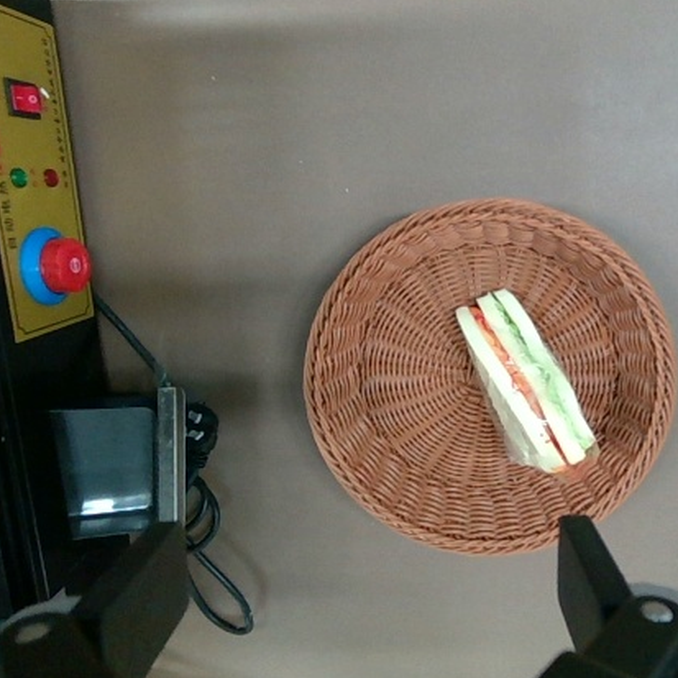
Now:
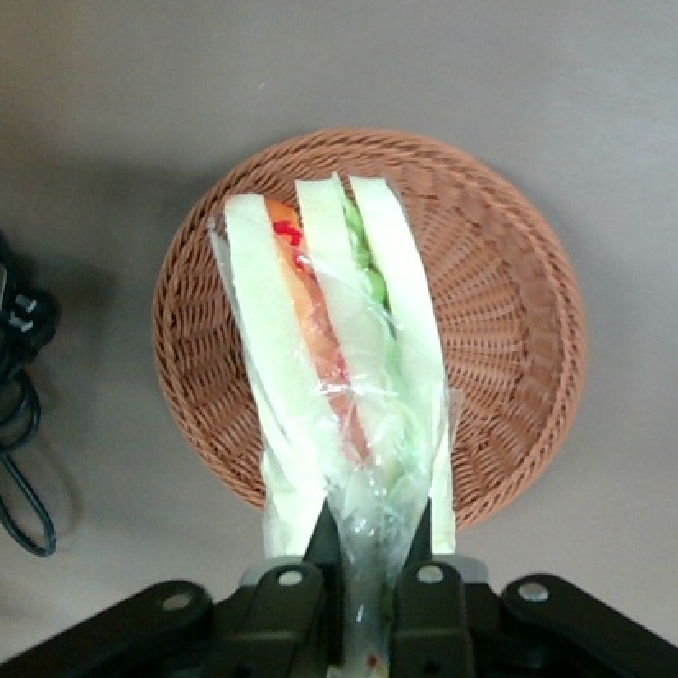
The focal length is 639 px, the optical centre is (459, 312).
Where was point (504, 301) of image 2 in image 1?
[589, 314]
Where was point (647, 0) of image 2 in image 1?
[644, 40]
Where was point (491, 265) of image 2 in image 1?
[571, 287]
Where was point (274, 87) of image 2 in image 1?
[357, 189]
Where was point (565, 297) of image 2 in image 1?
[643, 297]
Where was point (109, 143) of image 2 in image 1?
[232, 268]
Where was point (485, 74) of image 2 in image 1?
[526, 133]
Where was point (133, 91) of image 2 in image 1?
[244, 221]
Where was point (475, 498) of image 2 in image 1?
[608, 488]
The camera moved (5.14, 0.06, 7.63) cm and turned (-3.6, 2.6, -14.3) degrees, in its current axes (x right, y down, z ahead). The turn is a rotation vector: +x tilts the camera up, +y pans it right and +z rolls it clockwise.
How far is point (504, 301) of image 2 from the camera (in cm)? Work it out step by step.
Same point in image 1: (589, 314)
Lens distortion: small
Without the rotation = (589, 314) rotated by (3.6, -2.6, 14.3) degrees = (560, 303)
Parallax in x = 560 − 504 = 56 px
Pixels from centre = 560 − 459 = 101 px
Depth = (focal length × move right − pixels from centre × move ahead) / parallax = (639 × 5.14 − 101 × 7.63) / 56 = (3284.46 − 770.63) / 56 = 2513.83 / 56 = 44.9 cm
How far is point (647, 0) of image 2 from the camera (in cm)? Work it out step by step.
Same point in image 1: (644, 40)
Lens distortion: small
Without the rotation = (644, 40) rotated by (3.6, -2.6, 14.3) degrees = (685, 48)
Parallax in y = 48 − 0 = 48 px
Pixels from centre = 48 − 312 = -264 px
Depth = (focal length × move down − pixels from centre × move ahead) / parallax = (639 × 0.06 − (-264) × 7.63) / 48 = (38.34 − (-2014.32)) / 48 = 2052.66 / 48 = 42.8 cm
